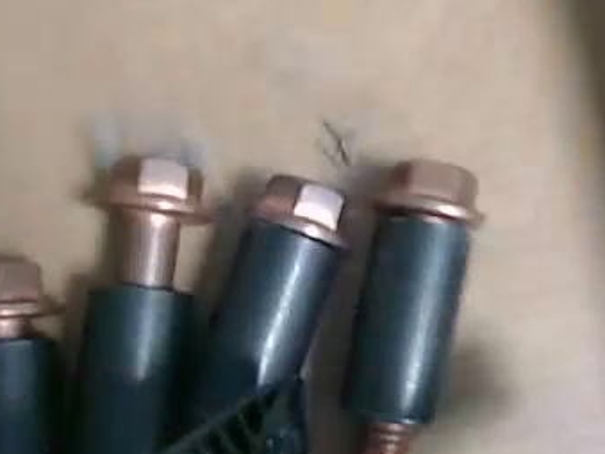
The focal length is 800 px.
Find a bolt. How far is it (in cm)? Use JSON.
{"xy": [150, 197], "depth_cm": 14.5}
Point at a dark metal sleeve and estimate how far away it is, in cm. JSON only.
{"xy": [416, 261], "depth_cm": 14.4}
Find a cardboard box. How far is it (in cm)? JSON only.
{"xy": [571, 15], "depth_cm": 17.1}
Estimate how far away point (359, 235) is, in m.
0.160
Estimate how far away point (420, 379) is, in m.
0.142
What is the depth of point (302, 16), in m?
0.168
